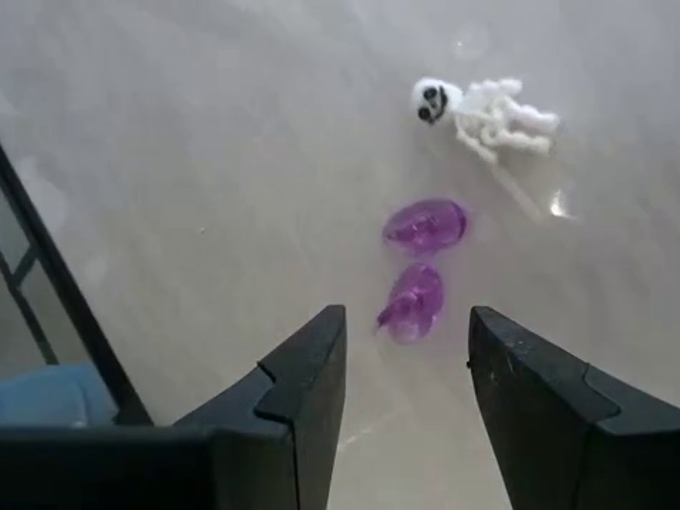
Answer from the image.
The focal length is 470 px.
Operator: The small purple cone-shaped trinket at 410,312: how wide?
Robot: 0.014m
Operator: So how far is the white skeleton at 482,111 from the small purple cone-shaped trinket at 410,312?
A. 0.033m B. 0.056m
Robot: B.
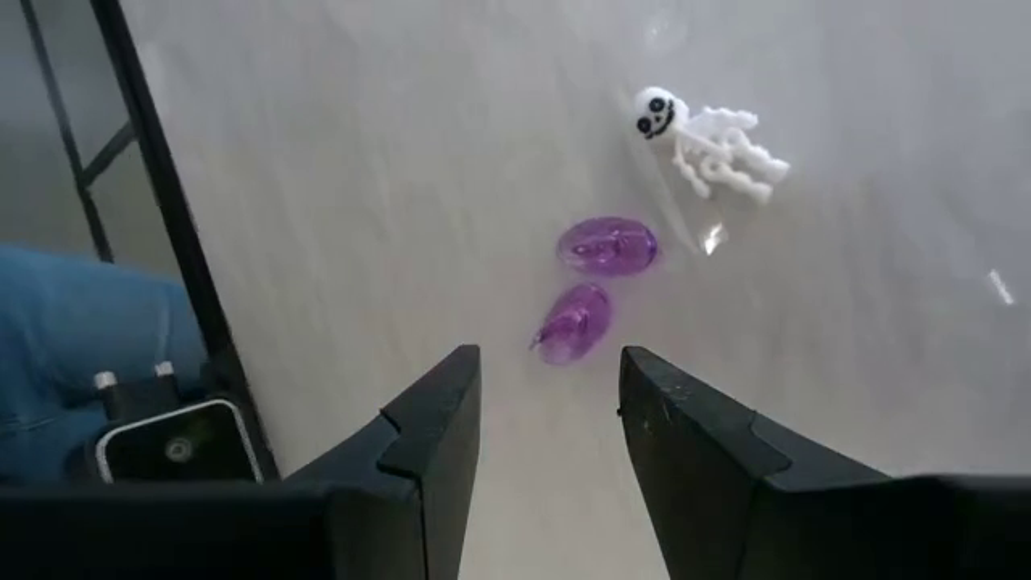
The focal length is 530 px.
Operator: So how far is the small purple cone-shaped trinket at 577,319 from the white skeleton at 706,136?
A. 0.029m B. 0.052m C. 0.016m
Robot: B.
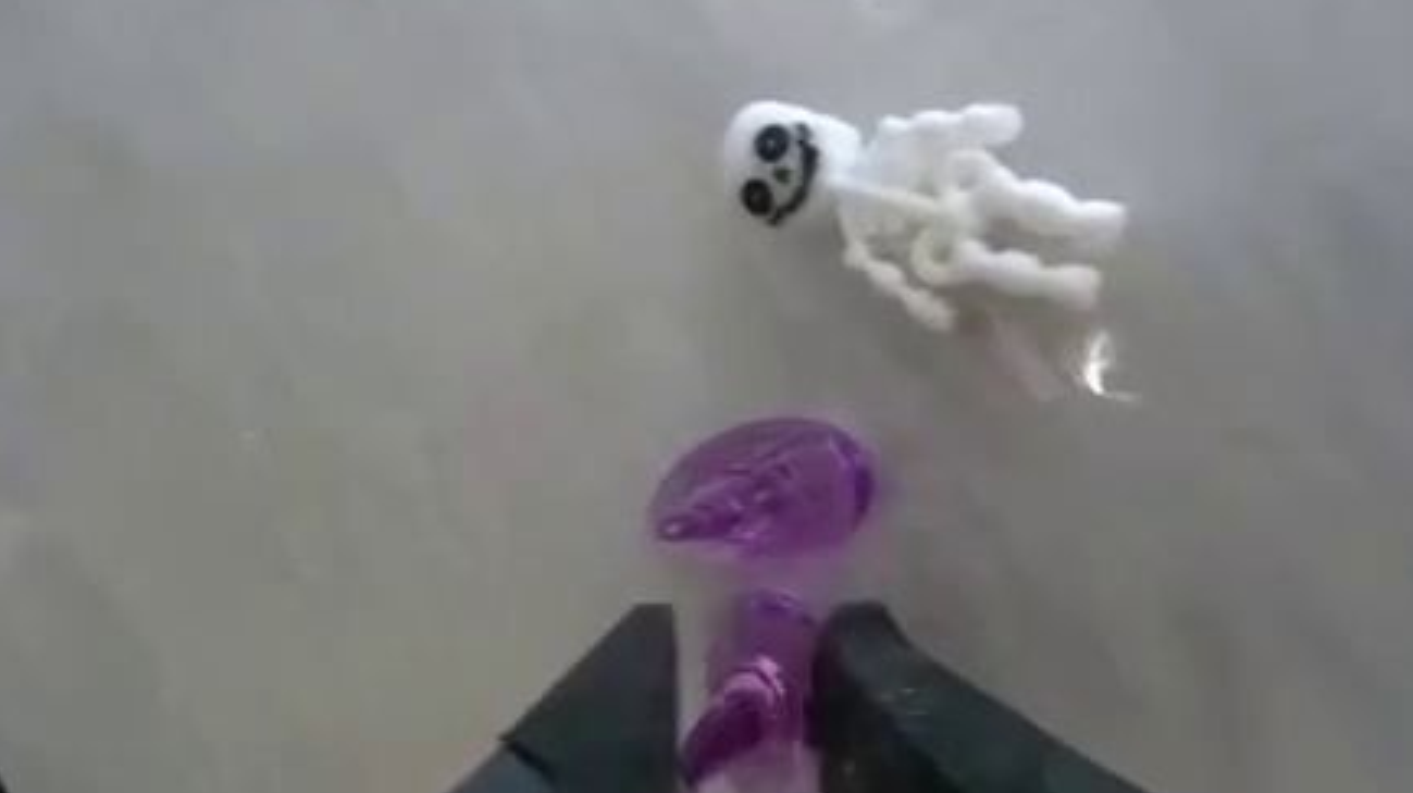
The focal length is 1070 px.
Operator: So how far is the small purple cone-shaped trinket at 771,491 from the white skeleton at 915,187?
A. 0.031m B. 0.051m
Robot: A.
